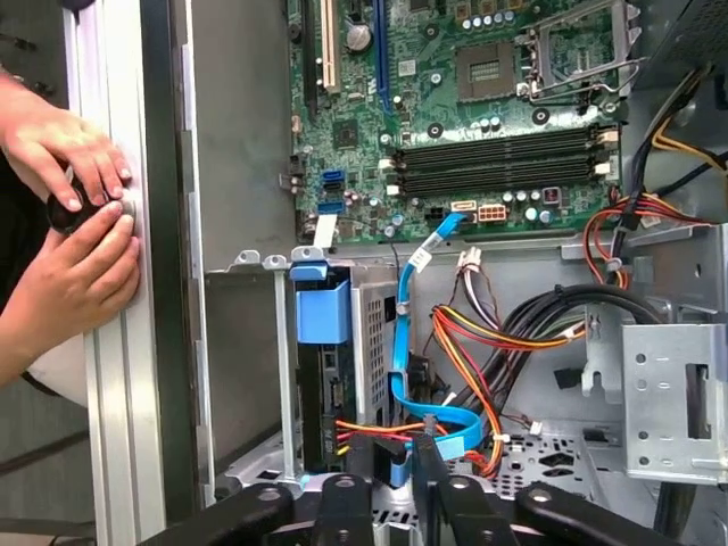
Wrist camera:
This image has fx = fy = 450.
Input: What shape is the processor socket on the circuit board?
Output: The processor socket is roughly square.
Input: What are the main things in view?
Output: Circuit board, cables, metal case, metal brackets, two hands, gripper
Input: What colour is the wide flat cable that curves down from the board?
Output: Bright blue
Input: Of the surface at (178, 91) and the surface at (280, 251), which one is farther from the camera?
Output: It's the surface at (280, 251).
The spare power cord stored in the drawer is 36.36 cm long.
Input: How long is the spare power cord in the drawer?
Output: 36.36 cm
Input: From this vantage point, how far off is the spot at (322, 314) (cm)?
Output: The spot at (322, 314) sits about 22.0 centimeters away.
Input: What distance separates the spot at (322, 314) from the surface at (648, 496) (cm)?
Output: Looks like 20.2 centimeters.
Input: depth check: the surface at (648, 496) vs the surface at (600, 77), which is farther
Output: My answer is the surface at (600, 77).
